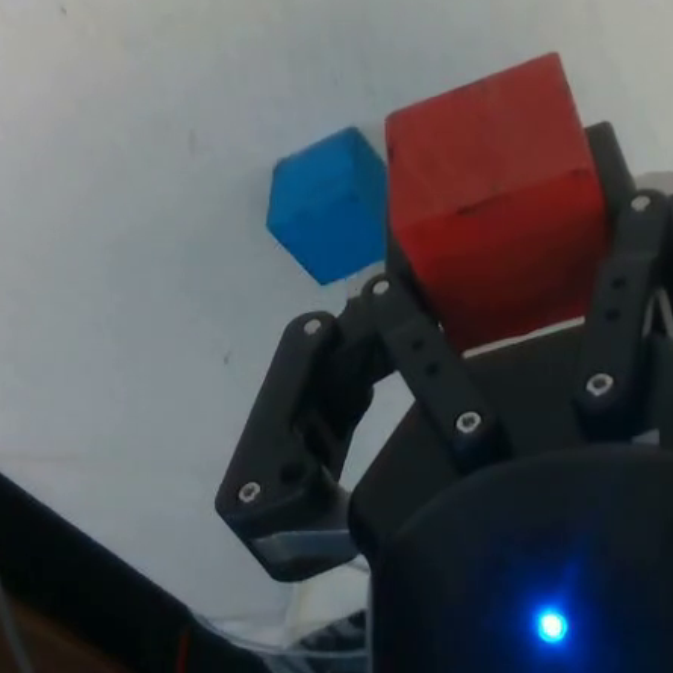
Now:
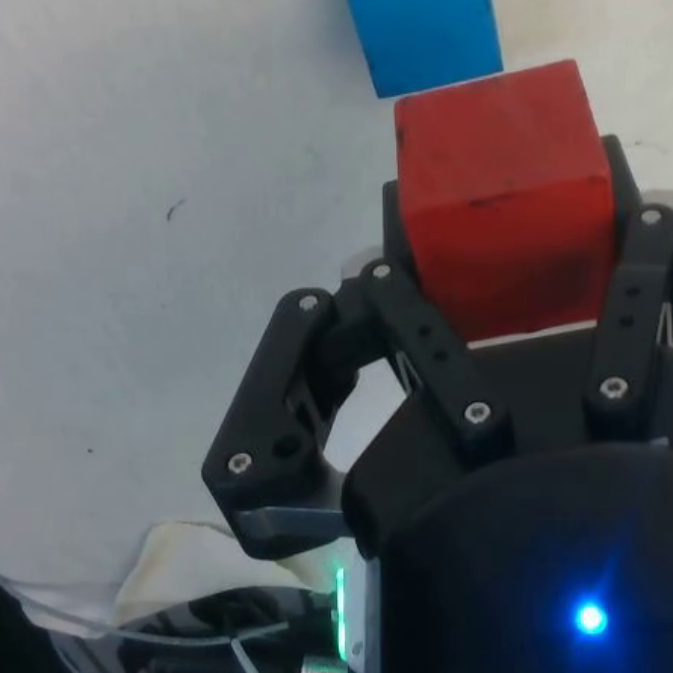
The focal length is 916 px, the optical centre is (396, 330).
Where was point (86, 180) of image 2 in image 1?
[157, 350]
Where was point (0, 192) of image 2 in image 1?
[103, 369]
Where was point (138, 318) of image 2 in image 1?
[226, 429]
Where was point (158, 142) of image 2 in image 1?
[196, 318]
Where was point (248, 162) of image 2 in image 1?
[264, 317]
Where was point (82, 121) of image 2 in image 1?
[140, 316]
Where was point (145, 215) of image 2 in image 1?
[205, 364]
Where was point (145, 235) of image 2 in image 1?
[210, 376]
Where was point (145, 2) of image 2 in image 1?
[154, 238]
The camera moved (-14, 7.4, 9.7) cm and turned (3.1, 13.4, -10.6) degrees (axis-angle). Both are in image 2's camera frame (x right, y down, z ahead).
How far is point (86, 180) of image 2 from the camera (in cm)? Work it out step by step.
Match in image 1: (157, 350)
Lens distortion: small
Without the rotation = (157, 350) rotated by (-3.1, -13.4, 10.6) degrees = (-95, 334)
Shift in x = -95 − 86 = -181 px
Pixels from centre = -95 − 396 = -491 px
Depth = (focal length × move right − pixels from centre × move ahead) ÷ shift = (916 × (-14) − (-491) × 9.7) ÷ (-181) = (-12824 − (-4762.7)) ÷ (-181) = -8061.3 ÷ (-181) = 44.5 cm
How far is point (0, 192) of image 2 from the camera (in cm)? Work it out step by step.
Match in image 1: (103, 369)
Lens distortion: small
Without the rotation = (103, 369) rotated by (-3.1, -13.4, 10.6) degrees = (-165, 344)
Shift in x = -165 − 0 = -165 px
Pixels from centre = -165 − 396 = -561 px
Depth = (focal length × move right − pixels from centre × move ahead) ÷ shift = (916 × (-14) − (-561) × 9.7) ÷ (-165) = (-12824 − (-5441.7)) ÷ (-165) = -7382.3 ÷ (-165) = 44.7 cm
